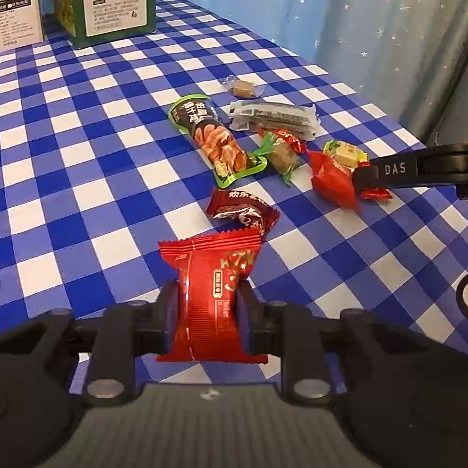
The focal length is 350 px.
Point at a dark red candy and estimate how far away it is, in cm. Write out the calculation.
Pixel: (242, 213)
Opposite edges: (211, 199), (276, 220)
Size in the image = √((276 − 211)² + (220 − 199)²) = 68 px
Actual size ≈ 5.2 cm
Distance from the camera = focal length × actual size ÷ size in the image = 350 × 5.2 ÷ 68 = 26.8 cm
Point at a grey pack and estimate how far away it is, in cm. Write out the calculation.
Pixel: (273, 116)
Opposite edges: (226, 112), (320, 125)
Size in the image = √((320 − 226)² + (125 − 112)²) = 95 px
Actual size ≈ 9.3 cm
Distance from the camera = focal length × actual size ÷ size in the image = 350 × 9.3 ÷ 95 = 34.3 cm
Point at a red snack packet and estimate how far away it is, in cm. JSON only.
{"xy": [212, 281], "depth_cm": 13.8}
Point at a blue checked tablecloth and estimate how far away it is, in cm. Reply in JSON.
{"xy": [30, 187], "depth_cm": 26.6}
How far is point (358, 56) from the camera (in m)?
0.956
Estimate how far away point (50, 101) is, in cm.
35.0
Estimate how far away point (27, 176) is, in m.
0.274
